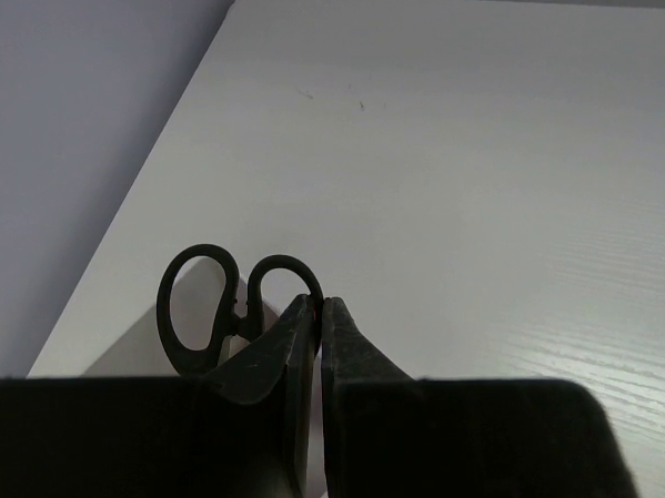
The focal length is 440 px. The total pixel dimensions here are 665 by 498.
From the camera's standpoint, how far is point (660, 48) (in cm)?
33.2

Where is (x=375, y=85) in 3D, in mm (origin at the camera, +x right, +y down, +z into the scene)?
(37, -140, 373)

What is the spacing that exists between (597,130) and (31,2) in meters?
0.41

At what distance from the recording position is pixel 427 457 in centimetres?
3.0

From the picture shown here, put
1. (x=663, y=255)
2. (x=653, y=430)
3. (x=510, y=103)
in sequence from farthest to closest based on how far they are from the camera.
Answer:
(x=510, y=103) > (x=663, y=255) > (x=653, y=430)

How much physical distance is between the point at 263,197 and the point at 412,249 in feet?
0.41

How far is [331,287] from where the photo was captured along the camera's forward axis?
1.000ft

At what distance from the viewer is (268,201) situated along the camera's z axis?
346 mm

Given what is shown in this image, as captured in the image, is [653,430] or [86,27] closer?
[653,430]

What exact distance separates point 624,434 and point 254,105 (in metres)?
0.36

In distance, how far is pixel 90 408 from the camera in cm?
3.3

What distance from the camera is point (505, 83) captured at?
0.35 meters

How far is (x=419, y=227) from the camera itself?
0.31 meters

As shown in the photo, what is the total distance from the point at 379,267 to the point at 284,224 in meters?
0.08

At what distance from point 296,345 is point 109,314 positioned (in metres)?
0.29

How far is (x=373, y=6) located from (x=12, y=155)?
13.09 inches

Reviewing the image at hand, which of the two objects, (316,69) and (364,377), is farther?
(316,69)

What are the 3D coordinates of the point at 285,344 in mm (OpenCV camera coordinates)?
(-11, 22, 98)

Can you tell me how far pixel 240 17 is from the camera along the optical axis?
0.45 m

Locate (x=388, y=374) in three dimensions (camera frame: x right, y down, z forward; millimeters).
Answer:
(10, 23, 80)

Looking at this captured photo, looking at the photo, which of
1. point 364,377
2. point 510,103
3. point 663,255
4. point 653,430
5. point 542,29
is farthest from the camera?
point 542,29

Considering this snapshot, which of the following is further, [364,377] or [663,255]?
[663,255]

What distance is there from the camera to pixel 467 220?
30.5 cm
